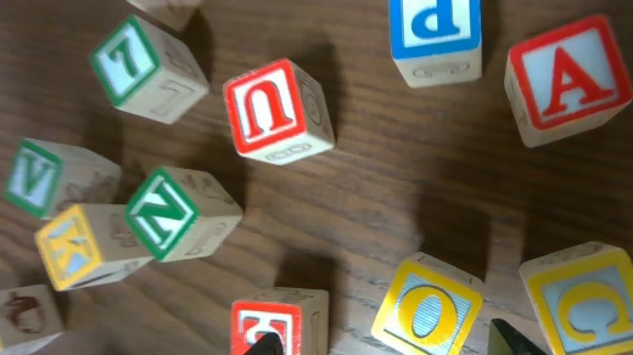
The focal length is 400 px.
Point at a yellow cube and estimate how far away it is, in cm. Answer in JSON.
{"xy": [582, 285], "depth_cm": 11.8}
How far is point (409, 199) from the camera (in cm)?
16.3
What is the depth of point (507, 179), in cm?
15.3
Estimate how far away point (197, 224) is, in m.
0.158
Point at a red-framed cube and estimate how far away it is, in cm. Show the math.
Position in the image: (274, 96)
Opposite edges: (231, 125), (323, 101)
Span in the image = sqrt((323 - 231)^2 + (125 - 101)^2) = 95 px
Actual span ≈ 3.8 cm
Distance from the camera = focal length * actual span / span in the image = 400 * 3.8 / 95 = 16.0 cm
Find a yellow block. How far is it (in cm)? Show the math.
Position in the image: (66, 241)
Opposite edges: (55, 217), (81, 278)
Span in the image = sqrt((81 - 55)^2 + (278 - 217)^2) = 66 px
Actual span ≈ 3.0 cm
Distance from the camera = focal length * actual span / span in the image = 400 * 3.0 / 66 = 18.2 cm
